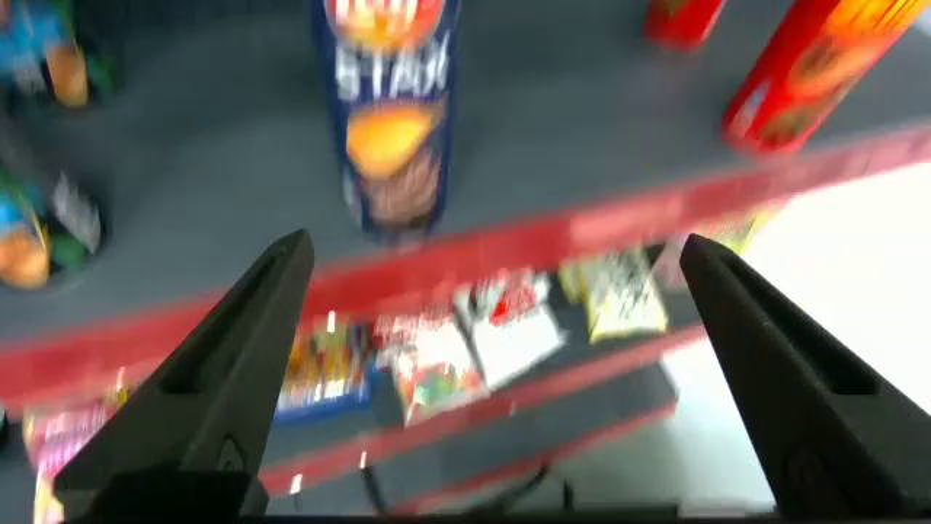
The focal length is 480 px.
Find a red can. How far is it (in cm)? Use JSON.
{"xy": [677, 24], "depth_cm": 43.7}
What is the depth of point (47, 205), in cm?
24.9
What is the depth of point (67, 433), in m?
0.596
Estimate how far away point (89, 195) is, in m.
0.310
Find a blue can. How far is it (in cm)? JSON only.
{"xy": [386, 38], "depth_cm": 18.1}
